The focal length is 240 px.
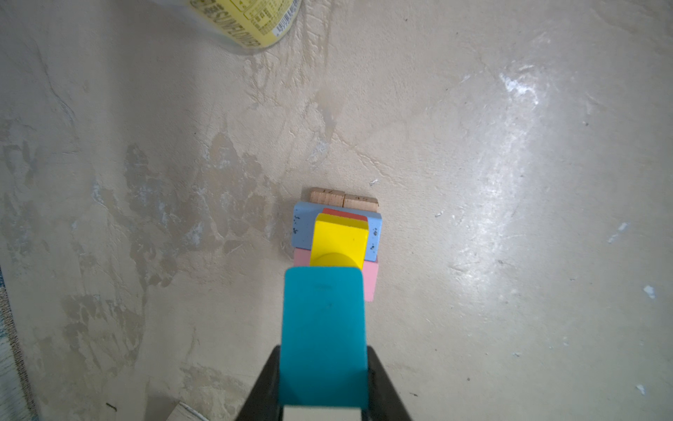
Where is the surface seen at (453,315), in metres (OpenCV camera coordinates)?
(0.107, 0.086, 0.193)

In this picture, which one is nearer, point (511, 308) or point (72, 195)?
point (511, 308)

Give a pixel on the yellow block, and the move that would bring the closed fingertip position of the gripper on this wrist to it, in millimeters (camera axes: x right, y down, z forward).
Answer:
[345,229], offset (13, -38, 35)

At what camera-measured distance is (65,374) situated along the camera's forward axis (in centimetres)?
29.1

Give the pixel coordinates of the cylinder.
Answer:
(333, 260)

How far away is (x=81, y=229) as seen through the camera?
23.4 centimetres

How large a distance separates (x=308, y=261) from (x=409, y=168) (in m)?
0.097

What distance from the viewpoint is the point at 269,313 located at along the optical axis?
221mm

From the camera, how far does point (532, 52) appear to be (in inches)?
5.76

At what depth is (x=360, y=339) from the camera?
81mm

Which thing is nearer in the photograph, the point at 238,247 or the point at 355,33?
the point at 355,33

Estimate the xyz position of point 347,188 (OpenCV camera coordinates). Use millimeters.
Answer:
(19, -11, 183)

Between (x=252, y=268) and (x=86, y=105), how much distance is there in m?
0.194

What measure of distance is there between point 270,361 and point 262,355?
184 mm

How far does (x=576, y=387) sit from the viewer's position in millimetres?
190

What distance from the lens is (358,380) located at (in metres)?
0.076

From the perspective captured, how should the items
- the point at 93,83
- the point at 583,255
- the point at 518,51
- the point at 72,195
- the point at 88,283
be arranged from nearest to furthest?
1. the point at 518,51
2. the point at 583,255
3. the point at 93,83
4. the point at 72,195
5. the point at 88,283

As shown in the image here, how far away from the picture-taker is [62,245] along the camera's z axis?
0.243 m

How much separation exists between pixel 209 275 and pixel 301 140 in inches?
5.80
